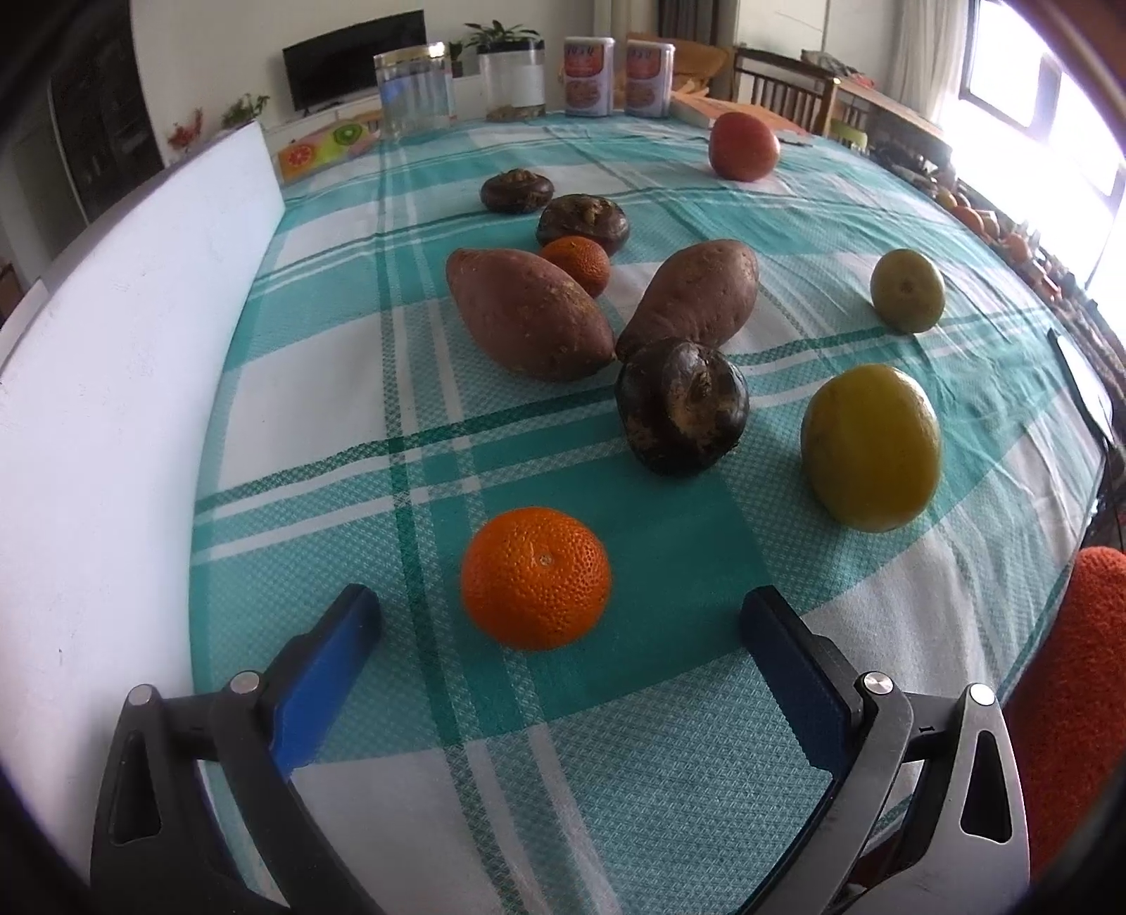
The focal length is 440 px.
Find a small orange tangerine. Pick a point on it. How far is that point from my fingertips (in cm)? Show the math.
Where the fingertips would meet: pixel (556, 578), depth ≈ 13.1 cm
Small orange tangerine: pixel (535, 578), depth ≈ 9.0 cm
Forward = object depth - fingertip depth = 9.0 - 13.1 = -4.1 cm
Right of the fingertips ≈ -0.4 cm
Down from the fingertips ≈ -1.1 cm
Total distance = √(forward² + right² + down²) = √((-4.1)² + (-0.4)² + (-1.1)²) = 4.3 cm
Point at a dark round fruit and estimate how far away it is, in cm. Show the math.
Position in the image: (681, 405)
Edge pixels: (667, 339), (700, 472)
Span in pixels = √((700 - 667)² + (472 - 339)²) = 137 px
True span ≈ 4.0 cm
Distance = focal length × true span / span in pixels = 440 × 4.0 / 137 = 12.8 cm
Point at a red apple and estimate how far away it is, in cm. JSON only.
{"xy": [743, 146], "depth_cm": 25.6}
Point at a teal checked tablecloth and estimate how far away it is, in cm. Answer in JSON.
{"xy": [338, 395], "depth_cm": 15.3}
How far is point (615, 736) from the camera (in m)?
0.091
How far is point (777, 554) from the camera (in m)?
0.116
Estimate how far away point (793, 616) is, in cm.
8.8
